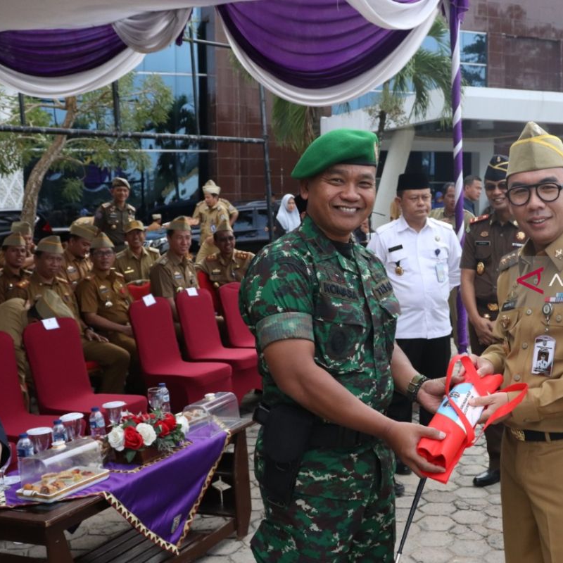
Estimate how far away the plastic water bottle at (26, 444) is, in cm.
319.1
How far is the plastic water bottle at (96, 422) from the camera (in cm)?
347.1
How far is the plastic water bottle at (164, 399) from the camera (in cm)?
397.3
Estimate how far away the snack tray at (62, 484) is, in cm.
290.4
